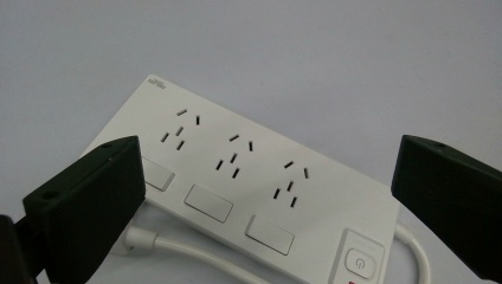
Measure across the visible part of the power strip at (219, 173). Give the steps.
Actual span ≈ 20.8 cm
Edges: (110, 120), (387, 255)
Span in the image = √((387 - 110)² + (255 - 120)²) = 308 px
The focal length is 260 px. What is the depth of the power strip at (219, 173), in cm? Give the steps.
Depth = focal length × actual span / span in the image = 260 × 20.8 / 308 = 17.6 cm
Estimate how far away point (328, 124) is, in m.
0.228
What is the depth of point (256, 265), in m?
0.174
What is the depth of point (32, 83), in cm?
21.3
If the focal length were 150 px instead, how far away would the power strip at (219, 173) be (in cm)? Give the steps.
Depth = focal length × actual span / span in the image = 150 × 20.8 / 308 = 10.1 cm
